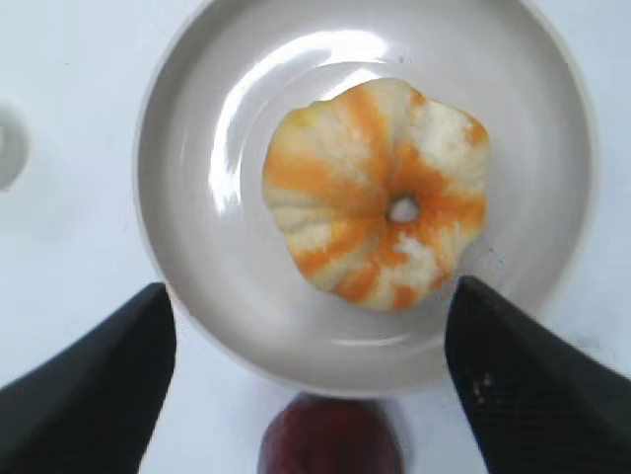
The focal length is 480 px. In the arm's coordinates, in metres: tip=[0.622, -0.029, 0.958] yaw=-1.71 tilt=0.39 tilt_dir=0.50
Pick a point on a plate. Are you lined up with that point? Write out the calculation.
Plate: pixel (188, 118)
Spot straight below the gripper: (370, 239)
Offset right in the picture: about -0.101 m
Offset up in the picture: about 0.064 m
Picture right, in the arm's axes = (cos(yaw), sin(yaw)) = (cos(-1.71), sin(-1.71)) = (-0.139, -0.990)
Picture up, in the arm's axes = (-sin(yaw), cos(yaw)) = (0.990, -0.139)
Move = offset right * picture right + offset up * picture up = -0.101 * (-0.139, -0.990) + 0.064 * (0.990, -0.139) = (0.077, 0.091) m
Goal = tip + move = (0.622, -0.029) + (0.077, 0.091) = (0.699, 0.062) m
Distance to move = sqrt(0.077^2 + 0.091^2) = 0.119 m
Lined up (within 0.02 m)? 0.119 >= 0.02, so no
